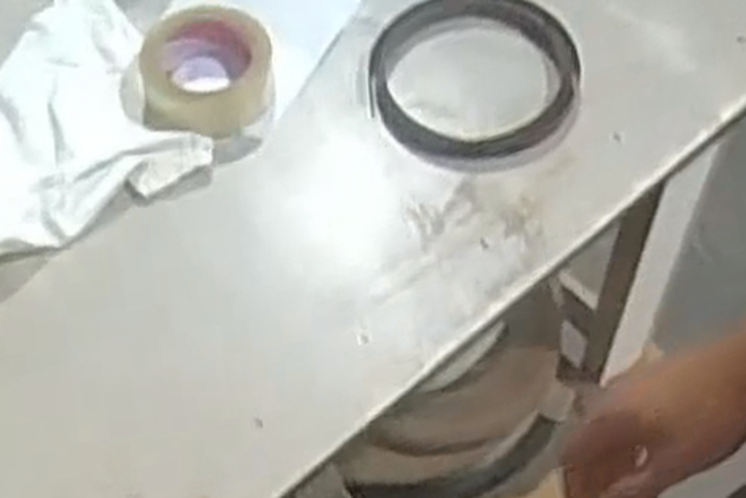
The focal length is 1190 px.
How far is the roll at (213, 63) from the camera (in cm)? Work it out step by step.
Edges: (138, 71), (273, 71)
Actual size ≈ 11.1 cm
Size in the image = 273 - 138 = 135 px
Distance = focal length * actual size / size in the image = 1190 * 11.1 / 135 = 97.8 cm
